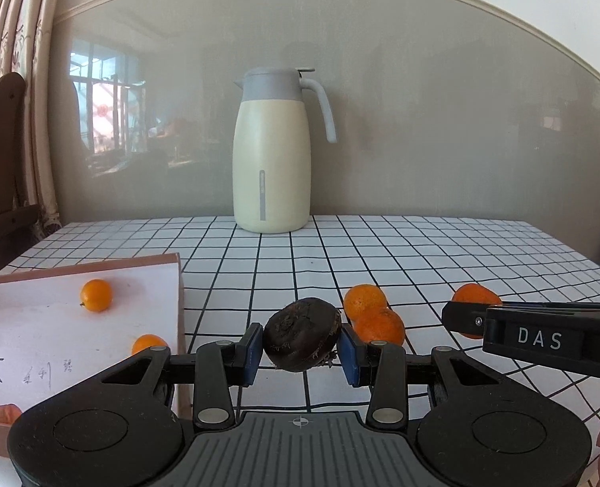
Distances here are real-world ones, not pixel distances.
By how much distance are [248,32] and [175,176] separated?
334 millimetres

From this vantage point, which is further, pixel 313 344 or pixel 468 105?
pixel 468 105

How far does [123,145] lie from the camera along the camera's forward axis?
53.5cm

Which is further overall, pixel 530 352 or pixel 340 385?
pixel 340 385

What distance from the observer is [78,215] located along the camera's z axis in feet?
1.887

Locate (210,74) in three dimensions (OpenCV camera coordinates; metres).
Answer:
(-0.176, -0.336, 0.503)

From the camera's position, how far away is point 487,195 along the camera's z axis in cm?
61.5

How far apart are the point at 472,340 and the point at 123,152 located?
0.687 m

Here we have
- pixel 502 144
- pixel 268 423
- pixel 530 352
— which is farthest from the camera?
pixel 502 144

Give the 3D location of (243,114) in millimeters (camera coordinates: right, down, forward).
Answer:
(-89, -204, 432)

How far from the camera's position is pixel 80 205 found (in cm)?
56.9

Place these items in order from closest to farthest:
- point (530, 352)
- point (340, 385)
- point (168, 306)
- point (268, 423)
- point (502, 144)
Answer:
point (268, 423) → point (530, 352) → point (340, 385) → point (168, 306) → point (502, 144)

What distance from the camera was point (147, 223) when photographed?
0.535 m

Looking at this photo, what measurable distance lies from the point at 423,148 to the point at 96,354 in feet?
2.124

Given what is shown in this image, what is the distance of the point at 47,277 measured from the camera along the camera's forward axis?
0.243 meters

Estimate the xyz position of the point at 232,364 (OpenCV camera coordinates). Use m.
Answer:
(-0.024, 0.042, 0.096)

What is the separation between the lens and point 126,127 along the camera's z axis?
0.523 meters

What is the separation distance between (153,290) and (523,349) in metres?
0.315

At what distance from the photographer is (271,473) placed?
0.138ft

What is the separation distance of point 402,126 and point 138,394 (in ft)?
2.047

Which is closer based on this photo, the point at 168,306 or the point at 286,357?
the point at 286,357

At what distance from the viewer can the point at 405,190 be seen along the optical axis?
0.603m

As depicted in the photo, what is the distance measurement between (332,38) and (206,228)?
0.444m
